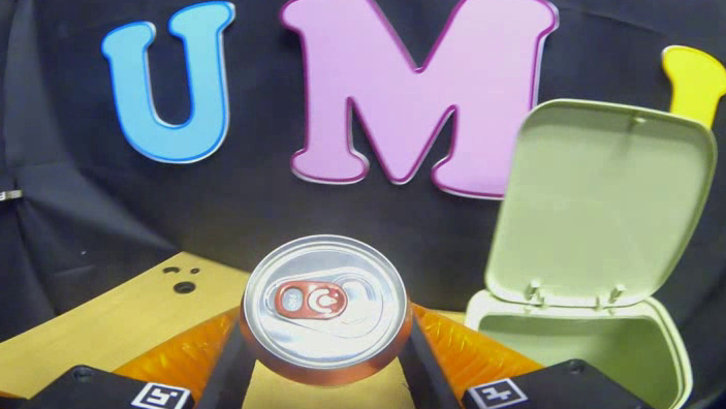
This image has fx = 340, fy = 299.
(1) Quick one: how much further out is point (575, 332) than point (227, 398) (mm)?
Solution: 188 mm.
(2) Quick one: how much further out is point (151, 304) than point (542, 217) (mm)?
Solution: 348 mm.
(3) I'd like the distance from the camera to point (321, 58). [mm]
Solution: 391 mm.
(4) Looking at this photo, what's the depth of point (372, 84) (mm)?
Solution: 397 mm.
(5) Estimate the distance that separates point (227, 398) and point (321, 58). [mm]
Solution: 423 mm.
